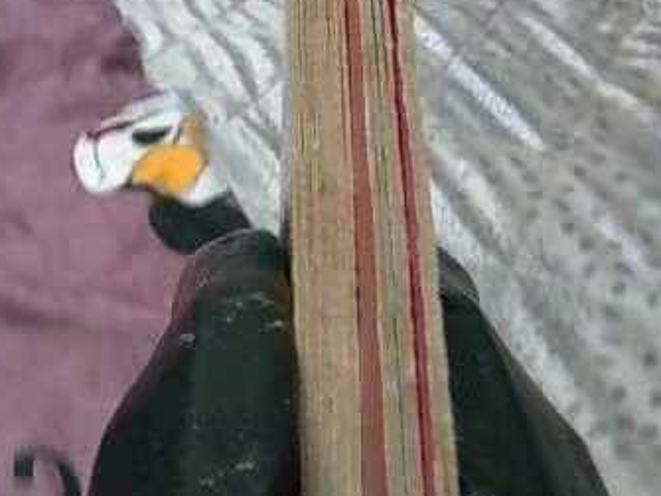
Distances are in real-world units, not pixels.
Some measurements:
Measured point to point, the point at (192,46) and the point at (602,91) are 27.5 centimeters apart.
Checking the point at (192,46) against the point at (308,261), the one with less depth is the point at (308,261).
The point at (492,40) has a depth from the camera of 56.0 centimeters.
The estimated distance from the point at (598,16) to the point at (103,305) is 43.5 centimeters.
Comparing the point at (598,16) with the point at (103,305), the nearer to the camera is the point at (103,305).
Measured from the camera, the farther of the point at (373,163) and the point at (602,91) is the point at (602,91).
